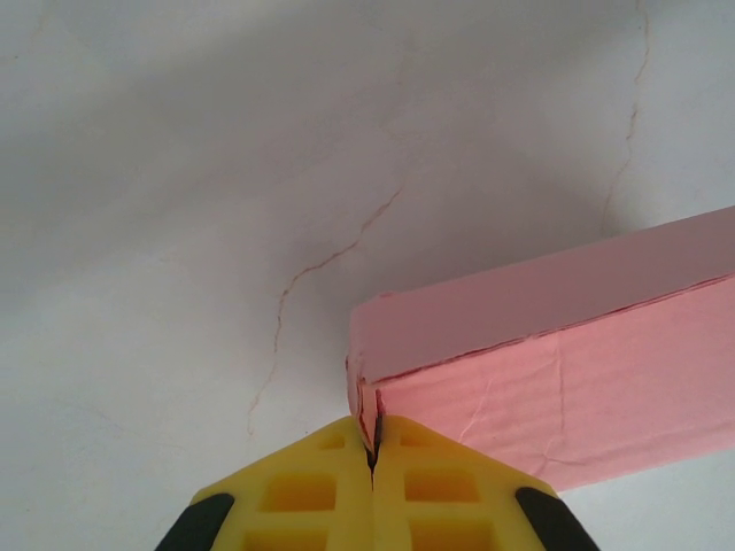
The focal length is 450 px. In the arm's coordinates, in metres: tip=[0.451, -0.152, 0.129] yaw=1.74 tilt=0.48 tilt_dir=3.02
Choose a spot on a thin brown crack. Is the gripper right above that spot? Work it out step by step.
Thin brown crack: pixel (384, 207)
Spot straight below the gripper: (339, 356)
Offset right in the picture: about 0.020 m
Offset up in the picture: about 0.066 m
Picture right, in the arm's axes = (cos(yaw), sin(yaw)) = (cos(1.74), sin(1.74)) = (-0.168, 0.986)
Picture up, in the arm's axes = (-sin(yaw), cos(yaw)) = (-0.986, -0.168)
Move = offset right * picture right + offset up * picture up = 0.020 * (-0.168, 0.986) + 0.066 * (-0.986, -0.168) = (-0.068, 0.009) m
Goal = tip + move = (0.451, -0.152) + (-0.068, 0.009) = (0.383, -0.143) m
Length of the move = sqrt((-0.068)^2 + 0.009^2) = 0.069 m
Lined up (within 0.02 m)? 0.069 >= 0.02, so no
